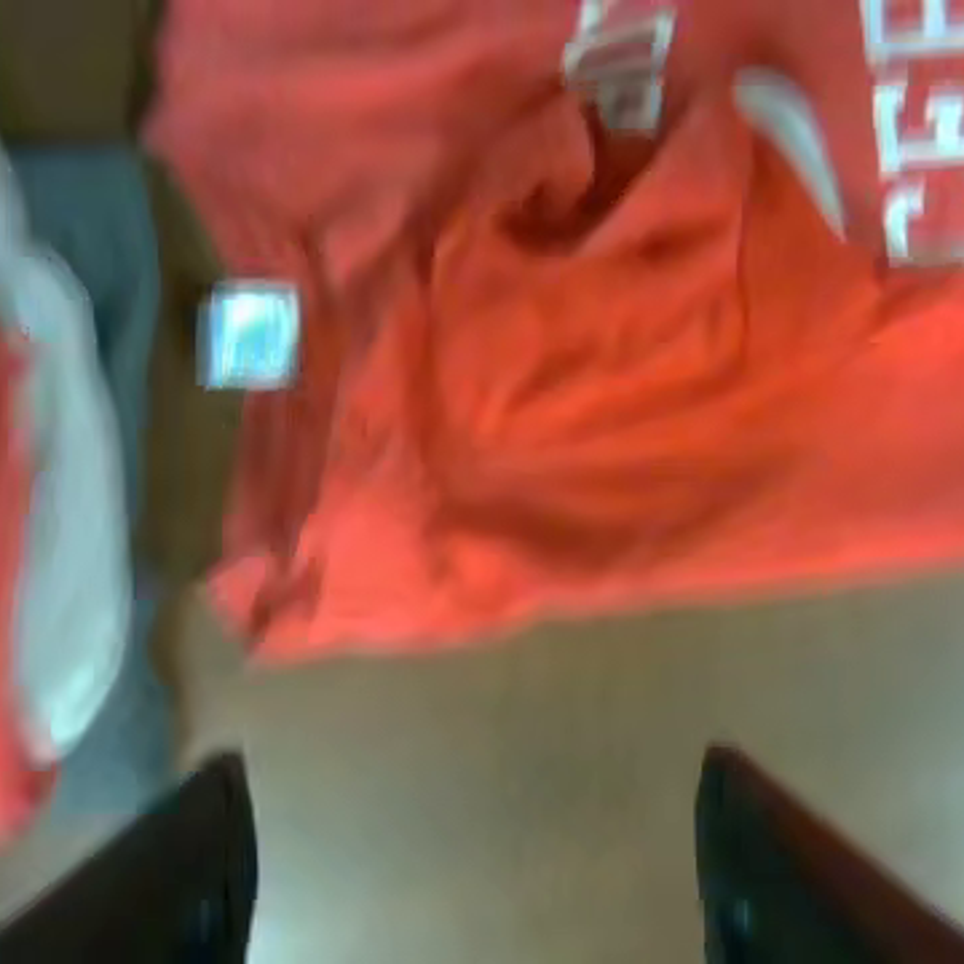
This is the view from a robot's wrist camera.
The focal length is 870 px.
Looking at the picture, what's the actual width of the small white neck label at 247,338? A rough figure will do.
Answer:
about 4 centimetres
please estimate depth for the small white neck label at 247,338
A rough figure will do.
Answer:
about 35 centimetres
